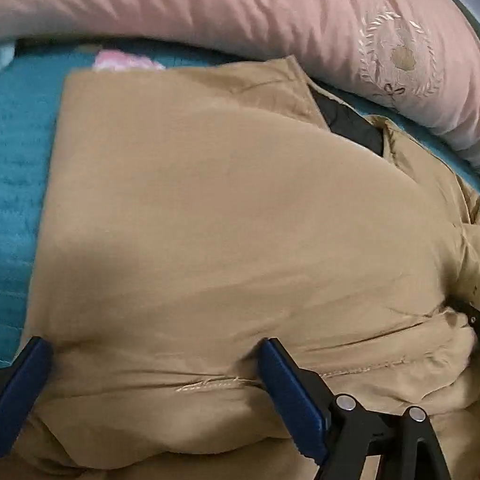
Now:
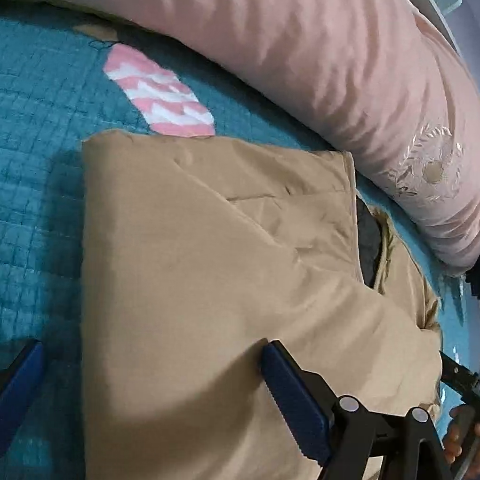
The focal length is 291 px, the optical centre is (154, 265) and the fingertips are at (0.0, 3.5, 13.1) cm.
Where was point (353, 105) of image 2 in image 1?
[277, 22]
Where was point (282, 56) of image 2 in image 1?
[200, 13]
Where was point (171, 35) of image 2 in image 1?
[135, 34]
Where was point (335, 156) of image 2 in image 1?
[277, 61]
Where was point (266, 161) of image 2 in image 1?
[204, 75]
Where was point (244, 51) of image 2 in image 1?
[176, 22]
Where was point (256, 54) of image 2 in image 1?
[185, 21]
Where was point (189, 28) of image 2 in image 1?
[135, 22]
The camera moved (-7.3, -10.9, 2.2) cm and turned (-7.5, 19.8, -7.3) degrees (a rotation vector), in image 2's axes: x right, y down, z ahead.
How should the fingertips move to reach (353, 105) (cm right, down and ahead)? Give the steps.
Same point in image 1: (277, 22)
Lens distortion: large, but it has little effect on this depth
Corrected for the turn = (277, 22) rotated by (7.5, -19.8, 7.3) degrees = (209, -8)
Disparity in x = 209 - 353 = -144 px
Pixels from centre = 209 - 154 = 55 px
Depth = (focal length * move right - pixels from centre * move ahead) / disparity = (291 * (-7.3) - 55 * 2.2) / (-144) = (-2124.3 - 121) / (-144) = -2245.3 / (-144) = 15.6 cm
Right of the camera: about 15.2 cm
Down from the camera: about -12.2 cm
From the fingertips = (right, down, depth) - fingertips = (15.2, -12.2, 15.6) - (0.0, 3.5, 13.1) = (15.2, -15.7, 2.5) cm
Is that point where the fingertips would close? no
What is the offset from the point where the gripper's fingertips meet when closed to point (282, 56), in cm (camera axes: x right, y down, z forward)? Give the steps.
Same point in image 1: (200, 13)
Lens distortion: large, but it has little effect on this depth
Corrected for the turn = (200, 13) rotated by (7.5, -19.8, 7.3) degrees = (136, -55)
Disparity in x = 136 - 282 = -146 px
Pixels from centre = 136 - 154 = -18 px
Depth = (focal length * move right - pixels from centre * move ahead) / disparity = (291 * (-7.3) - (-18) * 2.2) / (-146) = (-2124.3 - (-39.6)) / (-146) = -2084.7 / (-146) = 14.3 cm
Right of the camera: about 8.6 cm
Down from the camera: about -14.0 cm
From the fingertips = (right, down, depth) - fingertips = (8.6, -14.0, 14.3) - (0.0, 3.5, 13.1) = (8.6, -17.5, 1.2) cm
Is that point where the fingertips would close? no
